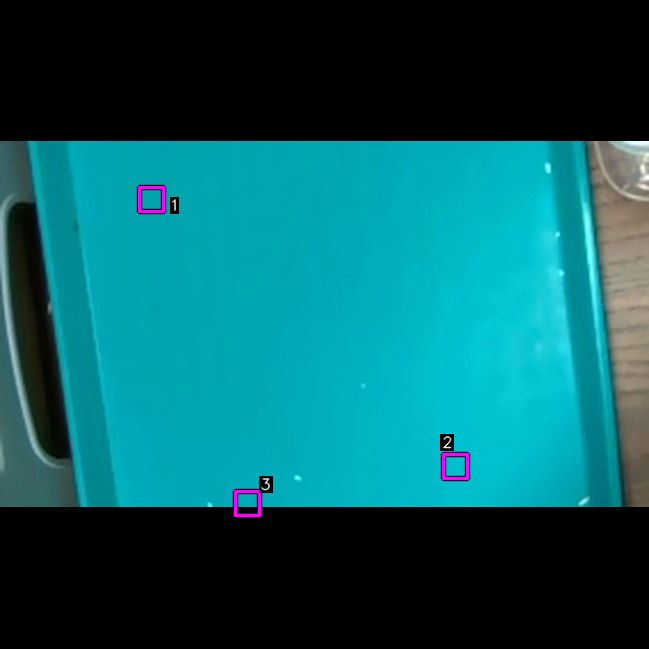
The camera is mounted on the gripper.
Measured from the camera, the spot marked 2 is fourteen inches away.
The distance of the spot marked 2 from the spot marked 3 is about five inches.
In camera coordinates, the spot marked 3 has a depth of sixteen inches.
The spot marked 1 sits seventeen inches from the camera.
